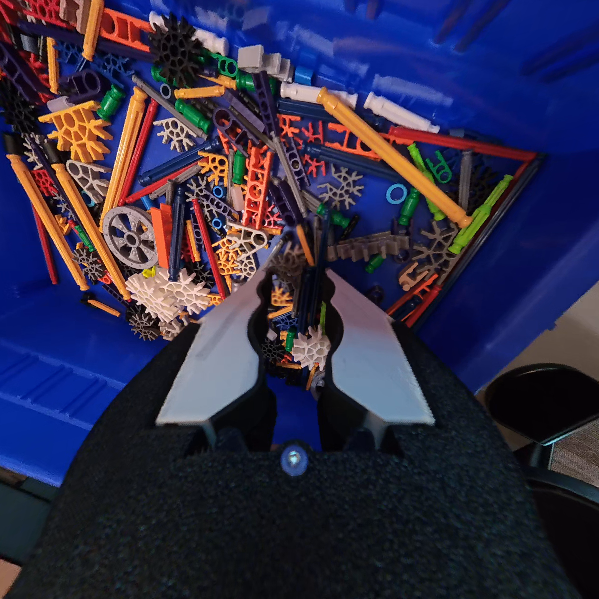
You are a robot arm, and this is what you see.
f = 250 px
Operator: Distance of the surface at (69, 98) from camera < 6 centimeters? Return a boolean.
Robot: false
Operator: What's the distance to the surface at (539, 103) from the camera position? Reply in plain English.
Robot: About 7.2 centimeters from the camera.
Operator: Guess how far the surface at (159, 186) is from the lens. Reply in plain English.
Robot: Approximately 14.0 centimeters.
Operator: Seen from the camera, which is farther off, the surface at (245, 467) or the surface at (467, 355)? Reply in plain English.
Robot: The surface at (467, 355) is deeper.
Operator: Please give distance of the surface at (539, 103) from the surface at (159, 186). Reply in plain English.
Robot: It comes to 16.2 centimeters.
